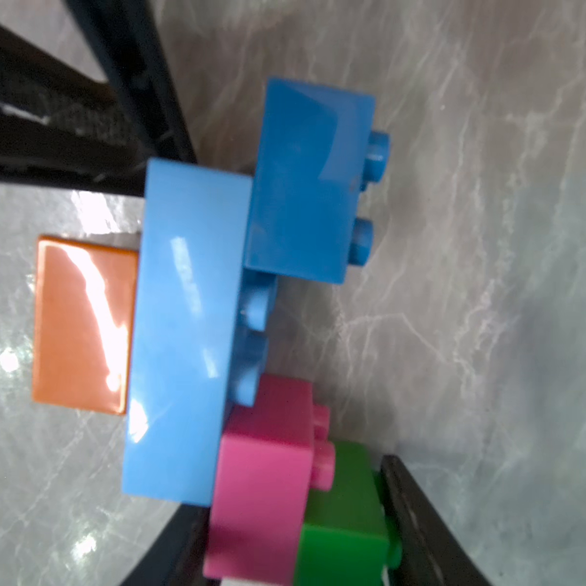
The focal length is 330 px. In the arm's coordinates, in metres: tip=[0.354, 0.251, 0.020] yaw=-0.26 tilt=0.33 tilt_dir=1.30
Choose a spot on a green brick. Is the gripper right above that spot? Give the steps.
Green brick: at (344, 535)
Going straight down, the gripper lands at: (308, 473)
Gap right in the picture ≈ 0.007 m
Gap up in the picture ≈ 0.005 m (as if seen from straight overhead; perspective puts the point's pixel below the landing spot)
Picture right, in the arm's axes = (cos(yaw), sin(yaw)) = (cos(-0.26), sin(-0.26)) = (0.966, -0.257)
Picture up, in the arm's axes = (-sin(yaw), cos(yaw)) = (0.257, 0.966)
Move = gap right × picture right + gap up × picture up = 0.007 × (0.966, -0.257) + 0.005 × (0.257, 0.966) = (0.008, 0.003) m
Target = tip + move = (0.354, 0.251) + (0.008, 0.003) = (0.362, 0.254) m
Distance to move = √(0.008² + 0.003²) = 0.009 m
Lined up (within 0.02 m)? 0.009 < 0.02, so yes
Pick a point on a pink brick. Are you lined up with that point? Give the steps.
Pink brick: at (269, 469)
Going straight down, the gripper lands at: (308, 473)
Gap right in the picture ≈ -0.009 m
Gap up in the picture ≈ 0.019 m
Picture right, in the arm's axes = (cos(yaw), sin(yaw)) = (cos(-0.26), sin(-0.26)) = (0.966, -0.257)
Picture up, in the arm's axes = (-sin(yaw), cos(yaw)) = (0.257, 0.966)
Move = gap right × picture right + gap up × picture up = -0.009 × (0.966, -0.257) + 0.019 × (0.257, 0.966) = (-0.004, 0.021) m
Target = tip + move = (0.354, 0.251) + (-0.004, 0.021) = (0.350, 0.272) m
Distance to move = √((-0.004)² + 0.021²) = 0.021 m
Lined up (within 0.02 m)? 0.021 ≥ 0.02, so no
